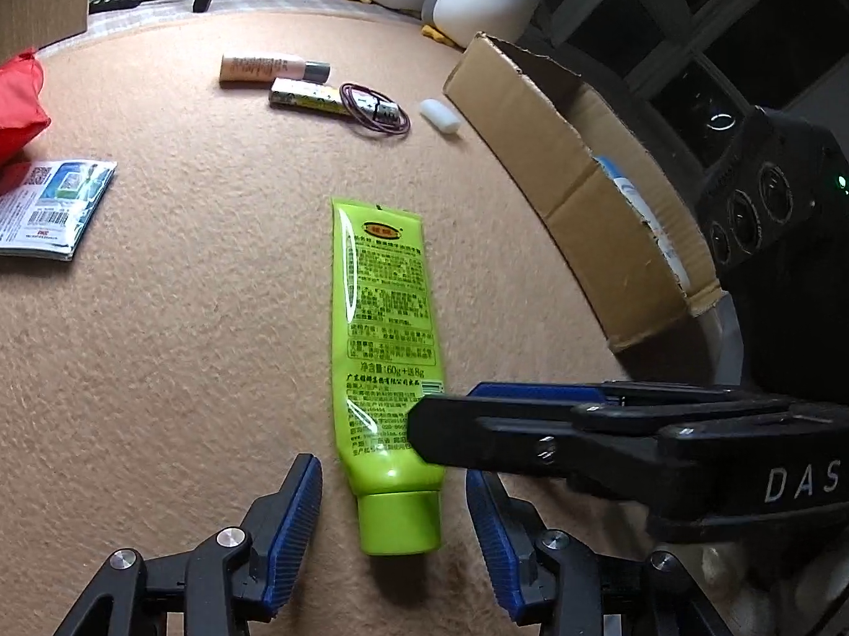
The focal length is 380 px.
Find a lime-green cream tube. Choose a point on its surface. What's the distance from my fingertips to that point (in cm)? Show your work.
Where the fingertips would meet: pixel (394, 463), depth ~ 13.1 cm
Lime-green cream tube: pixel (384, 337), depth ~ 14.0 cm
Ahead = object depth - fingertip depth = 14.0 - 13.1 = 0.9 cm
Right of the fingertips ~ -0.4 cm
Down from the fingertips ~ -4.5 cm
Straight-line distance = sqrt(ahead**2 + right**2 + down**2) = sqrt(0.9**2 + (-0.4)**2 + (-4.5)**2) = 4.6 cm
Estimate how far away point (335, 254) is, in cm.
15.3
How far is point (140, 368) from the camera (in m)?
0.112
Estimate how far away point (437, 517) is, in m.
0.114
